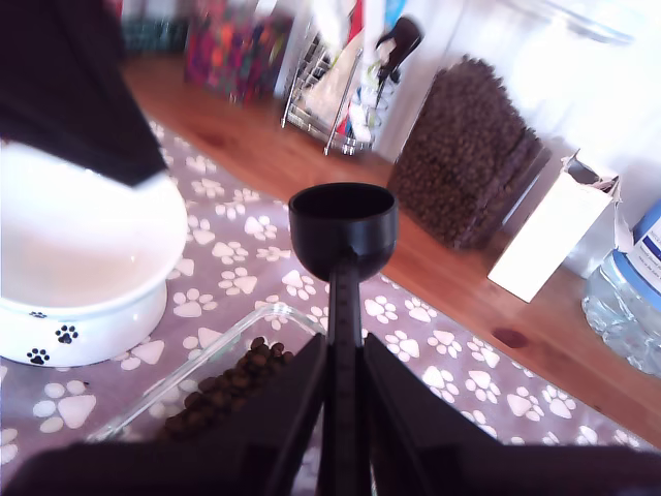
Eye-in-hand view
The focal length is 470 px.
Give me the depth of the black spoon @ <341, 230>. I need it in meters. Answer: 0.172 m
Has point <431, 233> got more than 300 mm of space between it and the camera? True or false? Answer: true
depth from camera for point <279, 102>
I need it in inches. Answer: 28.6 in
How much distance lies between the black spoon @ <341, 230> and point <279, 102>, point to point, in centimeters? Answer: 60.5 cm
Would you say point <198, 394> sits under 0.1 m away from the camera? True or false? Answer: false
